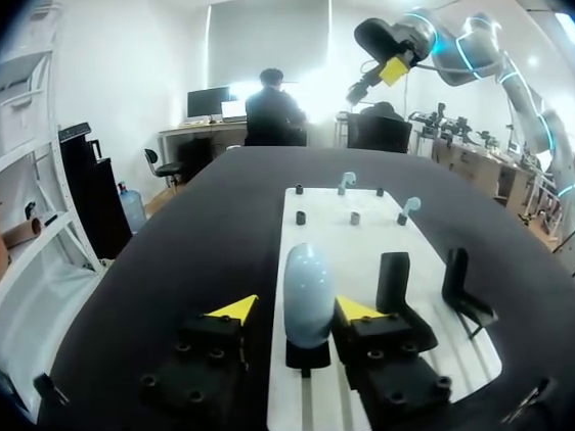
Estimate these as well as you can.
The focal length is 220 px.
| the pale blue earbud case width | 23 mm |
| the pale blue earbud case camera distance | 87 mm |
